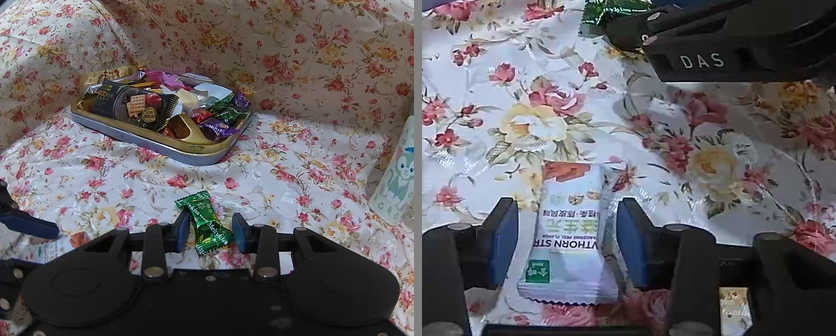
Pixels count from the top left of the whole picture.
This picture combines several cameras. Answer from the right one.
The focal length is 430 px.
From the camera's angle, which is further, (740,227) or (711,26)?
(740,227)

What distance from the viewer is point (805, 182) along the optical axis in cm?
20.5

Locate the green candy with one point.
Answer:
(610,8)

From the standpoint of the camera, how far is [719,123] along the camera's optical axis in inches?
8.59

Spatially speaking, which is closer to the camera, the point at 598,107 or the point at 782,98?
the point at 598,107

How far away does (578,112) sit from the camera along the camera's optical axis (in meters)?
0.21

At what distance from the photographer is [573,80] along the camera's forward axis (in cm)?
21.9

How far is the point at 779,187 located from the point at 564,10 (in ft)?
0.53

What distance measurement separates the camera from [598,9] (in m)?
0.24

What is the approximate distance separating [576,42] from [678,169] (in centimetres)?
9.6

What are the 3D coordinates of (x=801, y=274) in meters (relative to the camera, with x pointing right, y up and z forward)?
(0.039, -0.025, 0.088)

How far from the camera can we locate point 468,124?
0.639 ft

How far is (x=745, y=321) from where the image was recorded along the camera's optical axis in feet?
0.53

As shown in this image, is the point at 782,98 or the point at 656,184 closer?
the point at 656,184

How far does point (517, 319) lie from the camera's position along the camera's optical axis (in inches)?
5.98

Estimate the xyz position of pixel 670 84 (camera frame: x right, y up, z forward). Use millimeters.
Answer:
(23, 45, 228)

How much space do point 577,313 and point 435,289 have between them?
0.304 feet

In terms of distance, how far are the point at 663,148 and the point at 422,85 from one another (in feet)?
0.42
